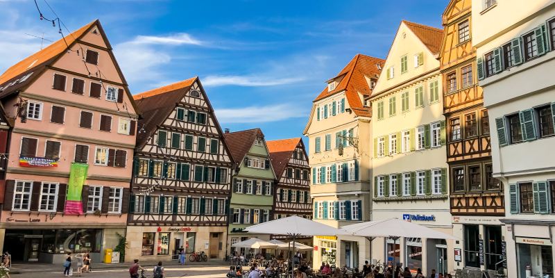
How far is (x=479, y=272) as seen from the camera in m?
22.8

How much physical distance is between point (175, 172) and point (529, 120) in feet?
96.7

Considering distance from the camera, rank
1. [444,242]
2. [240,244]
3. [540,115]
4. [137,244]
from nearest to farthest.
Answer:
[540,115], [444,242], [240,244], [137,244]

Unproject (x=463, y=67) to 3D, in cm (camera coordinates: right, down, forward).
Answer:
(959, -367, 2533)

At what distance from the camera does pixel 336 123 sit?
1467 inches

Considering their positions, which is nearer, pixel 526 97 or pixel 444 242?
pixel 526 97

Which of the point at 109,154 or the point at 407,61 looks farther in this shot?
the point at 109,154

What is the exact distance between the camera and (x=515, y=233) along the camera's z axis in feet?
64.4

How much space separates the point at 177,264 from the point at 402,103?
21.4 meters

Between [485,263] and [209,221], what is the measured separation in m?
26.2

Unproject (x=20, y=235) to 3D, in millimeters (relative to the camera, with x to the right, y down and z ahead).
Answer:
(-17790, 6650, 33938)

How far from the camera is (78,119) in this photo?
3538 centimetres

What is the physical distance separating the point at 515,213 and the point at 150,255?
28.8m

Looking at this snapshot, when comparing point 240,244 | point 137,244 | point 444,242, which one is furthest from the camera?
point 137,244

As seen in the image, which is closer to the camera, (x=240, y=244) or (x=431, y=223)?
(x=431, y=223)

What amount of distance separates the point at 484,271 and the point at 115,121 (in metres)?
27.7

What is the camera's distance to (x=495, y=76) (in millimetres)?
20656

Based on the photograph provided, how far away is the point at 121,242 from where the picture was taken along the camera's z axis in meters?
37.3

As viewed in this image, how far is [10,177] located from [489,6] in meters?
29.7

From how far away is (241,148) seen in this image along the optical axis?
50.5 metres

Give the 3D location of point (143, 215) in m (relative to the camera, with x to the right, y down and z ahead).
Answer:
(-10.68, 6.08, 39.22)

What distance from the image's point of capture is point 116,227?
3722 cm

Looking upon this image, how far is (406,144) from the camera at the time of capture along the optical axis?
30.0 meters
